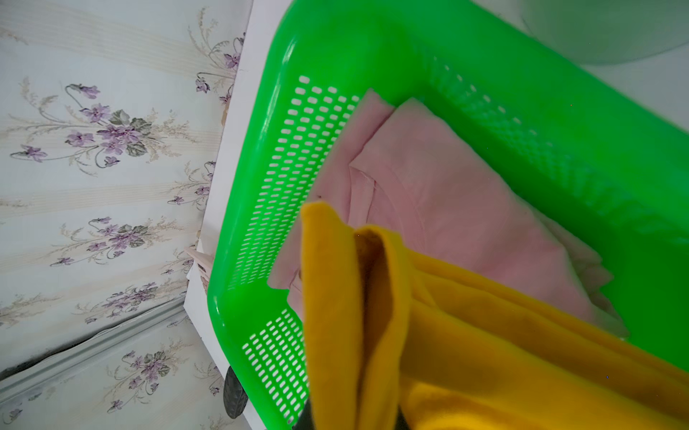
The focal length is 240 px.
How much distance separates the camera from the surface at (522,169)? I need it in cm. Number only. 15.7
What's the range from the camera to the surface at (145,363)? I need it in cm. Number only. 59.6
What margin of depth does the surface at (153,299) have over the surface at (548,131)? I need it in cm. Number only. 54.8
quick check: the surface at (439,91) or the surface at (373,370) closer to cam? surface at (373,370)
